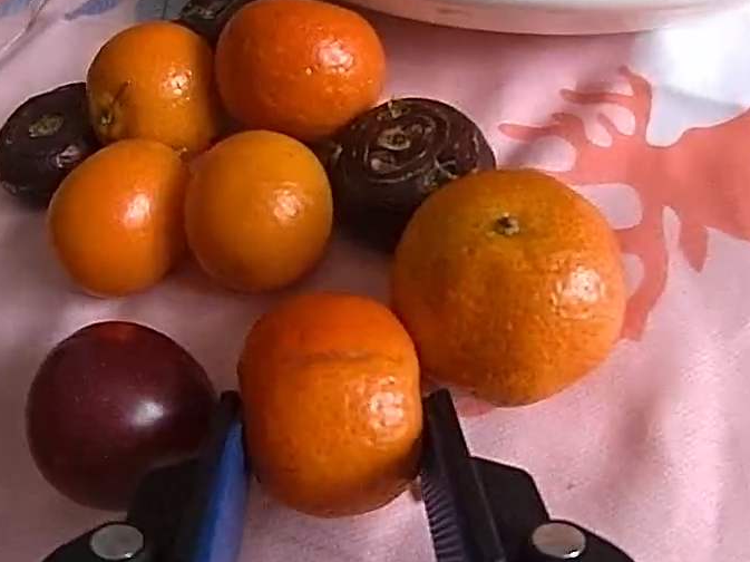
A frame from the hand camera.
If the dark red plum and the small orange at (334, 396) swapped places, on which side of the small orange at (334, 396) would the dark red plum then be in the image, right or left?
Answer:
Right
Does the dark red plum sit sideways between the small orange at (334, 396) and the image's left edge?
Answer:
Yes
